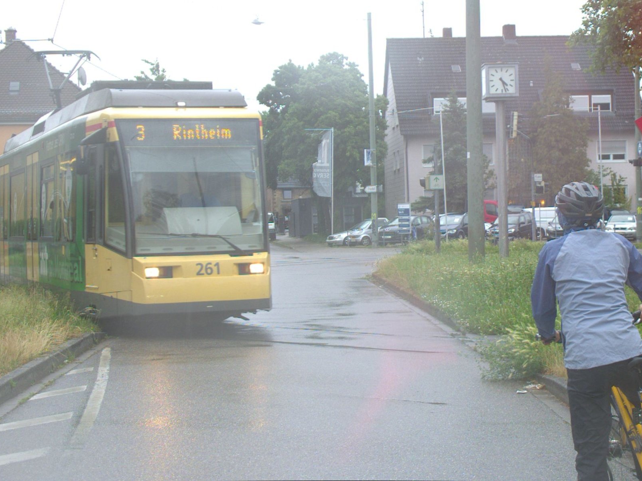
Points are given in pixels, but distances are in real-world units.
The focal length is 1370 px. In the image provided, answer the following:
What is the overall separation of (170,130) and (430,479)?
1069cm

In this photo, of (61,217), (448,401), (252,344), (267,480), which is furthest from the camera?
(252,344)

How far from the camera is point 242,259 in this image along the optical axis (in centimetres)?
1752

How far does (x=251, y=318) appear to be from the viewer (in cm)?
1805

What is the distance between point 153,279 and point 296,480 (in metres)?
9.53

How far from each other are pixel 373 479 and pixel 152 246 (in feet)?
32.5

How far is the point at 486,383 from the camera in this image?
474 inches

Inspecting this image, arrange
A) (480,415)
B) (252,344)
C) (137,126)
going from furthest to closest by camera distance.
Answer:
(137,126)
(252,344)
(480,415)

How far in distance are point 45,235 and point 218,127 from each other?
939 centimetres

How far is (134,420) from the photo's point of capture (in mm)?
9062

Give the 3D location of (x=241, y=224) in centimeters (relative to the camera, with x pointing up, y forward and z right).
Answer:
(21, 1786, -103)

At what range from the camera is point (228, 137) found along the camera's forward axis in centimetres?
1816

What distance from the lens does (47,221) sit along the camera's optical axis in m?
8.97

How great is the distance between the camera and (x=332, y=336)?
17.3 metres

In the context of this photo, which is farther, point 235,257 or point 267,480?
point 235,257

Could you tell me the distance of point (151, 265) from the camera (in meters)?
17.2

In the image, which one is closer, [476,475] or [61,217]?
[476,475]

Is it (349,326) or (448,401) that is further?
(349,326)

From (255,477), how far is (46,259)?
2072mm

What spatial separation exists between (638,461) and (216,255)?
12046mm

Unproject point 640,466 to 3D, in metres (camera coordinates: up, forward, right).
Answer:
(-0.97, 5.93, 1.38)

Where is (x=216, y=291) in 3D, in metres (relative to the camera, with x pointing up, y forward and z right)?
(-0.63, 17.29, -1.31)

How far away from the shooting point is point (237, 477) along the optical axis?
8.12 meters
